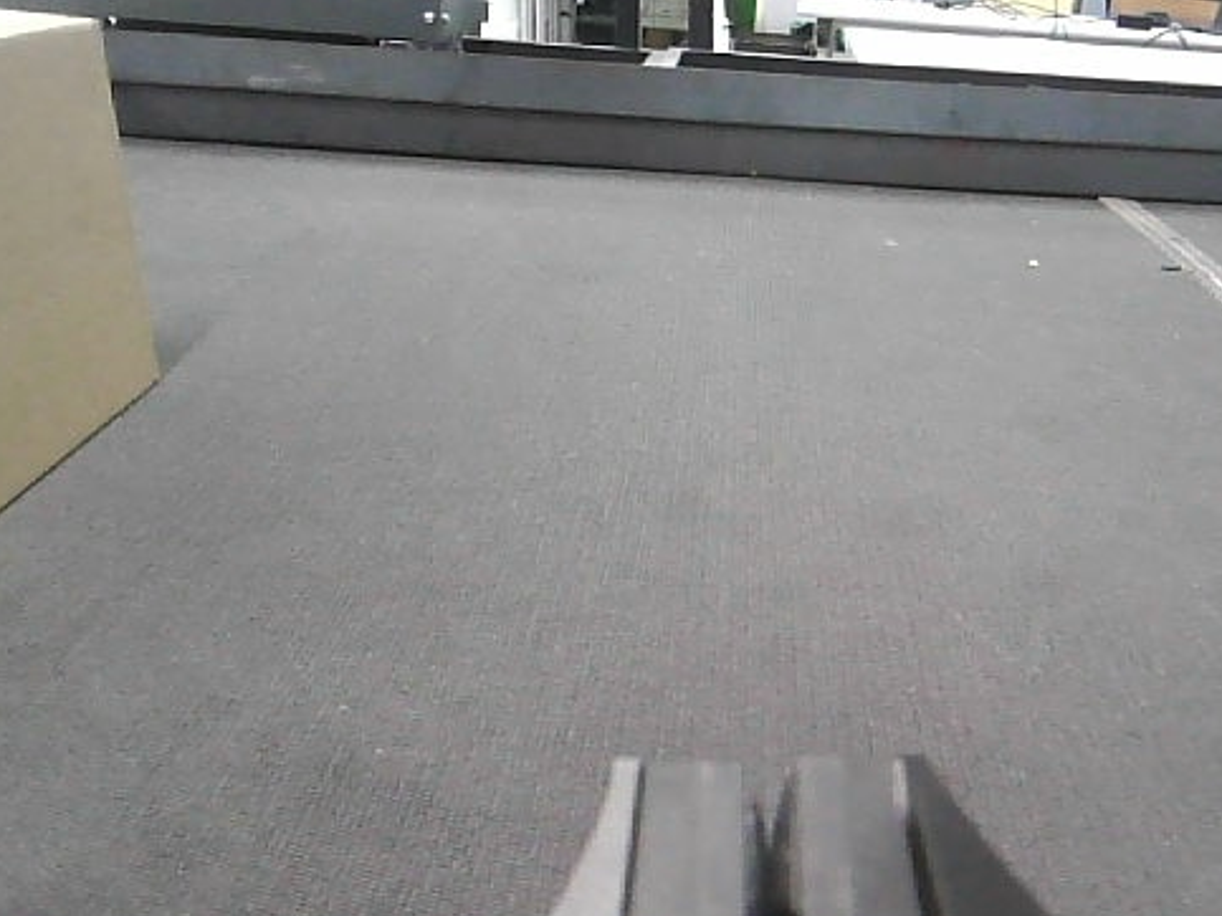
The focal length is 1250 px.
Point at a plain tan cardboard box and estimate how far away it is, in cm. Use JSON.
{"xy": [51, 342], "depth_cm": 47.0}
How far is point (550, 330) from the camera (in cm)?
64.6
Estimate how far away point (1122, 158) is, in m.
0.977
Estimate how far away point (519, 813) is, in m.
0.318
